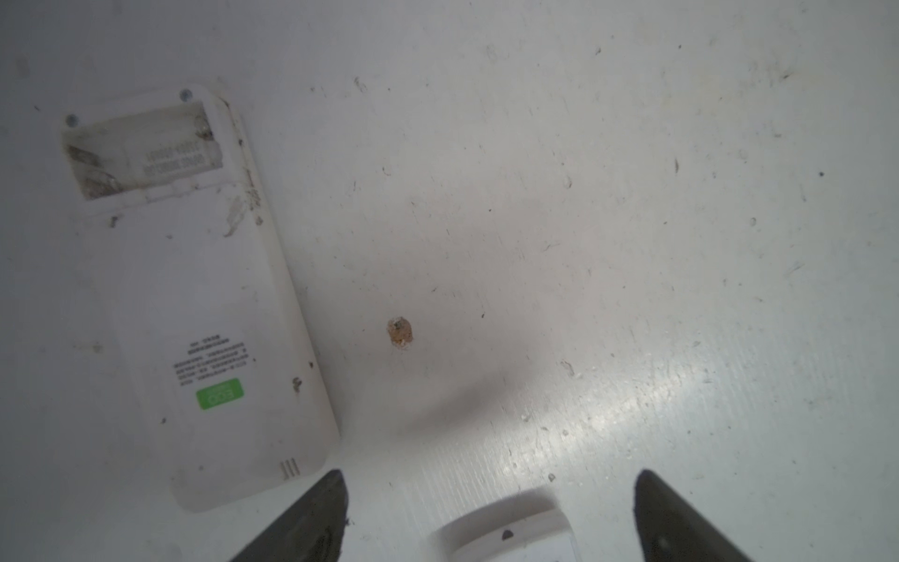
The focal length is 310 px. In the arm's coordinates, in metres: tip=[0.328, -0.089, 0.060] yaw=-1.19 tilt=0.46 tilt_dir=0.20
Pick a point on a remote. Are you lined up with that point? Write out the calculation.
Remote: pixel (204, 312)
Where the gripper would land: (472, 430)
Gap right in the image ≈ -0.097 m
Gap up in the image ≈ 0.049 m
Image right, in the arm's axes = (cos(yaw), sin(yaw)) = (cos(-1.19), sin(-1.19)) = (0.372, -0.928)
Image up, in the arm's axes = (-sin(yaw), cos(yaw)) = (0.928, 0.372)
Move = gap right × image right + gap up × image up = -0.097 × (0.372, -0.928) + 0.049 × (0.928, 0.372) = (0.009, 0.108) m
New position = tip + move = (0.328, -0.089) + (0.009, 0.108) = (0.337, 0.019) m
Distance to move = √(0.009² + 0.108²) = 0.108 m
Lined up (within 0.02 m)? 0.108 ≥ 0.02, so no
